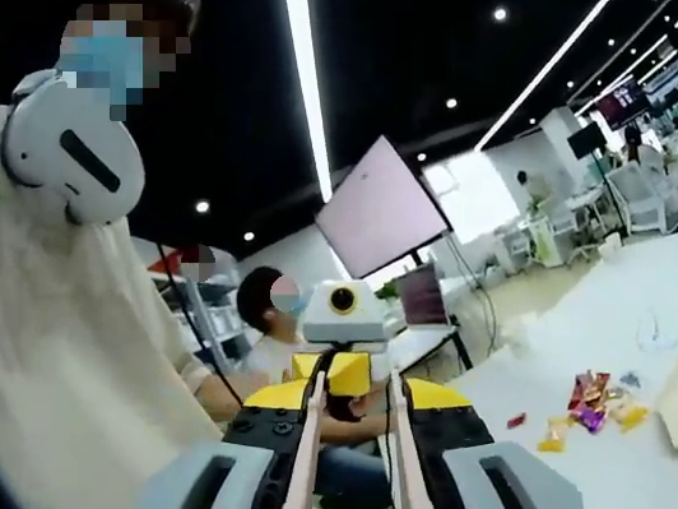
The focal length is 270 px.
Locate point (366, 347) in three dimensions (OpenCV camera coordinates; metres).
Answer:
(0.024, 0.083, 0.231)

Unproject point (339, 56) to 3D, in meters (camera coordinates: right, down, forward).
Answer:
(-0.029, -1.827, 2.009)

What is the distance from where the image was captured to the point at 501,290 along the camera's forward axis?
3765 millimetres

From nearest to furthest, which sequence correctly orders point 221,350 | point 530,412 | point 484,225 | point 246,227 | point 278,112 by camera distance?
point 530,412, point 221,350, point 278,112, point 246,227, point 484,225

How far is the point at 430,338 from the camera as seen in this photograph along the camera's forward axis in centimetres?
88.3

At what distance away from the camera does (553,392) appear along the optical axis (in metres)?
0.365

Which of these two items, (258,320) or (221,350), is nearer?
(258,320)

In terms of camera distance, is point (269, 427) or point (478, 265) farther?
point (478, 265)

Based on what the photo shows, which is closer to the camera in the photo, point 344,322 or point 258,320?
point 344,322

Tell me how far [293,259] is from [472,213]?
351.7 cm

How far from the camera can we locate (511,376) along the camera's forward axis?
52.6 centimetres

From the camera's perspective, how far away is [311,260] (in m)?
4.724

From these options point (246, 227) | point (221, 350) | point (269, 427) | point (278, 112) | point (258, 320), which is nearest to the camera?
point (269, 427)

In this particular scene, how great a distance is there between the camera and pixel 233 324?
2.367 metres

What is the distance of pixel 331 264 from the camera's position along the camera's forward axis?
15.253 feet

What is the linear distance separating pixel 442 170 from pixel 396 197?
487.1 centimetres

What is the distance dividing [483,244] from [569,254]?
189.8cm

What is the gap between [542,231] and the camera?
10.154ft

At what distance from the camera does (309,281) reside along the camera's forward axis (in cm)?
467.8

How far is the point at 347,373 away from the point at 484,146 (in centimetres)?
618.9

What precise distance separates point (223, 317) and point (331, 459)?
1.795 metres

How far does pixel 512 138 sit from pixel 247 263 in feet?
20.784

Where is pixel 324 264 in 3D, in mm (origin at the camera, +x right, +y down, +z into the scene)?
(-254, 177, 4673)
